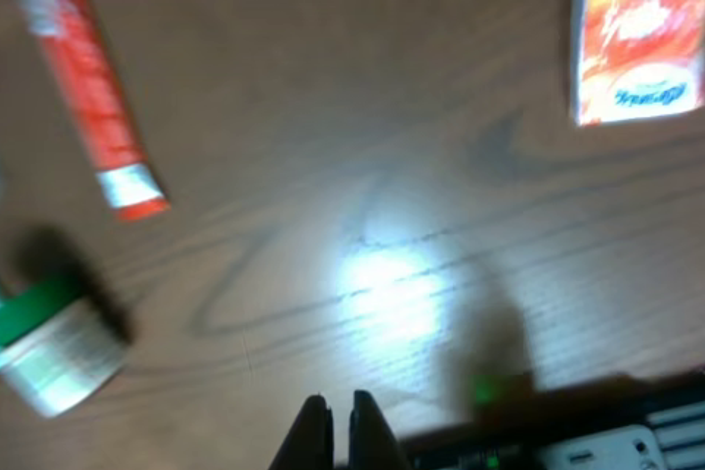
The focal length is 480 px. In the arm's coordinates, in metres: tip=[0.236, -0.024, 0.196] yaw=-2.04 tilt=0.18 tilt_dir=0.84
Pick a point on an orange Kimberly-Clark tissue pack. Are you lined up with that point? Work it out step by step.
Orange Kimberly-Clark tissue pack: at (639, 60)
Spot straight below the gripper: (393, 192)
Offset right in the image ≈ 0.108 m
Offset up in the image ≈ 0.073 m
Image right, in the arm's axes = (cos(yaw), sin(yaw)) = (cos(-2.04), sin(-2.04)) = (-0.452, -0.892)
Image up, in the arm's axes = (-sin(yaw), cos(yaw)) = (0.892, -0.452)
Move = offset right × image right + offset up × image up = 0.108 × (-0.452, -0.892) + 0.073 × (0.892, -0.452) = (0.016, -0.129) m
New position = tip + move = (0.236, -0.024) + (0.016, -0.129) = (0.252, -0.153) m
Distance to move = √(0.016² + (-0.129)²) = 0.130 m
Lined up (within 0.02 m)? 0.130 ≥ 0.02, so no
